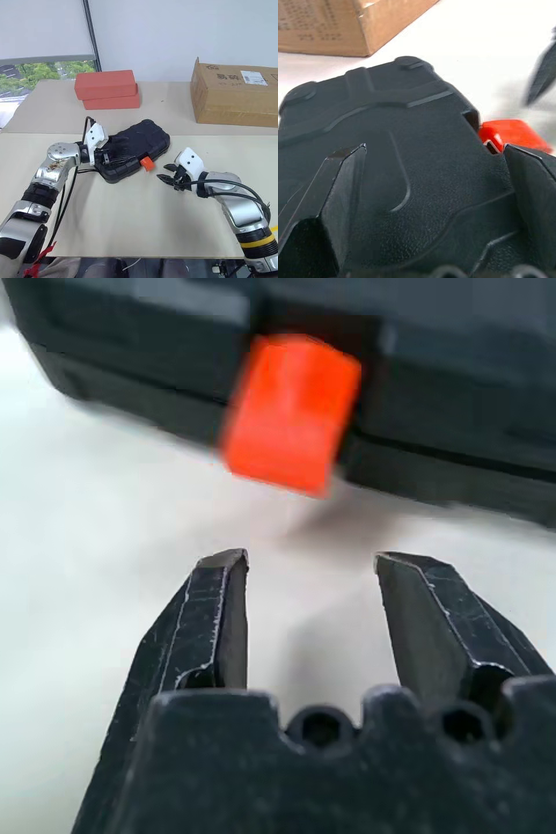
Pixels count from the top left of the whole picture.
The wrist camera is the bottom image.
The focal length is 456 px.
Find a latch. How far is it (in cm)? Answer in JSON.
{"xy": [291, 410], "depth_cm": 11.7}
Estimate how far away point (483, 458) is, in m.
0.136
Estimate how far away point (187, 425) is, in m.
0.165
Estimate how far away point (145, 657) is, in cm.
6.7
